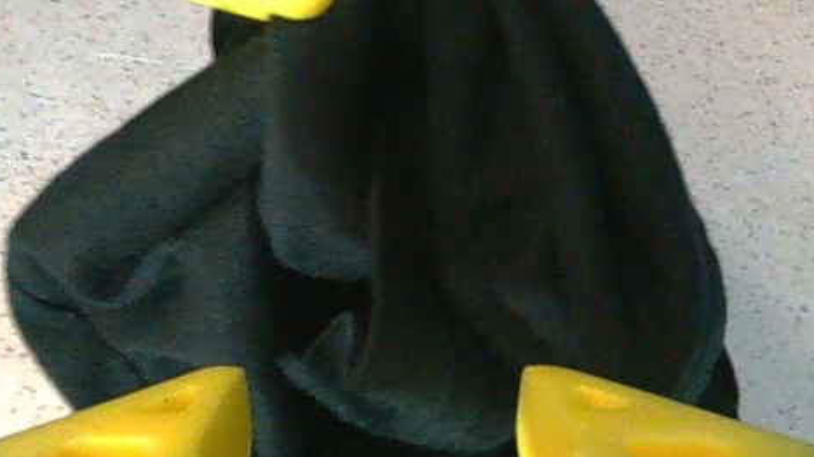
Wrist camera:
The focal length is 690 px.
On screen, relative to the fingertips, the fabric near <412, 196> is higher.
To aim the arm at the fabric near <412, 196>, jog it 0.4 cm right and 1.9 cm up.
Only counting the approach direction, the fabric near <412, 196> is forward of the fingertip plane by 2.3 cm.
